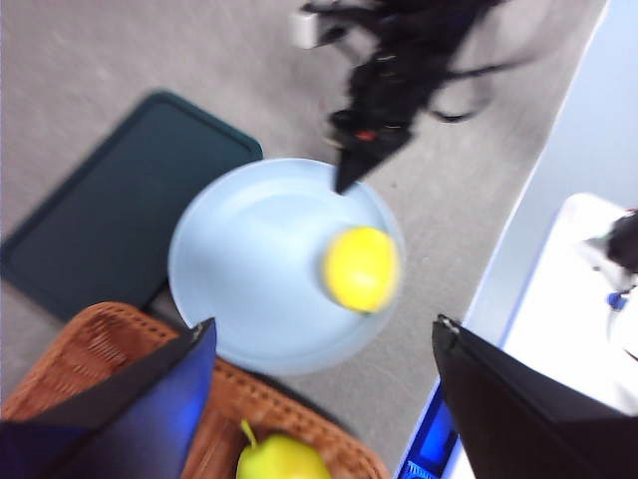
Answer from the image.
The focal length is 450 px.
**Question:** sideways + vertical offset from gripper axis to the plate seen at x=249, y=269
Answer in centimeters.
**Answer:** left 7.9, then down 12.0

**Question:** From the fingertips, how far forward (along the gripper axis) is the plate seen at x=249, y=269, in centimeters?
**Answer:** 31.1

